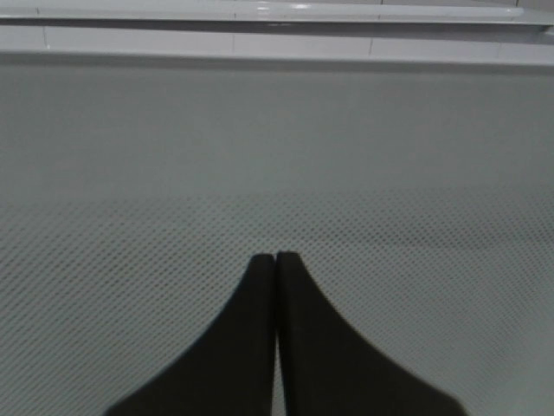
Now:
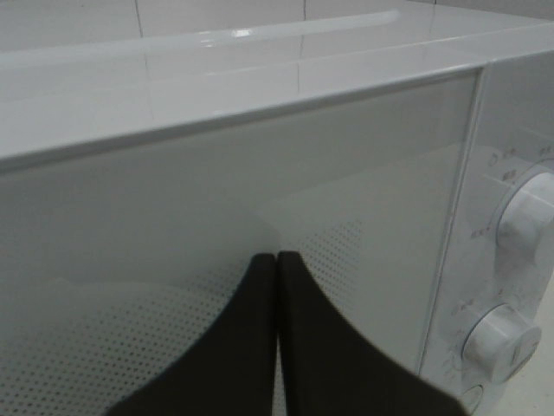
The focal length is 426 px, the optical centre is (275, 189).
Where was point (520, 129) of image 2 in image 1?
out of view
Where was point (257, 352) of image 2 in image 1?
on the gripper
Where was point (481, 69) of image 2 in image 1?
out of view
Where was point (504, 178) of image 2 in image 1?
out of view
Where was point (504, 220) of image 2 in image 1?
out of view
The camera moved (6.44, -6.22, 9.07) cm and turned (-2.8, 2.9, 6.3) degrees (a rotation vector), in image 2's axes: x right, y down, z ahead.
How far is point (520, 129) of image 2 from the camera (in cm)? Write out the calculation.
In image 1: out of view, so can't triangulate
Depth ≈ 16.7 cm
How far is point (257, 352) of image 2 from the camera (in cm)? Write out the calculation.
In image 1: it moves with the camera, so can't triangulate
Depth ≈ 7.3 cm
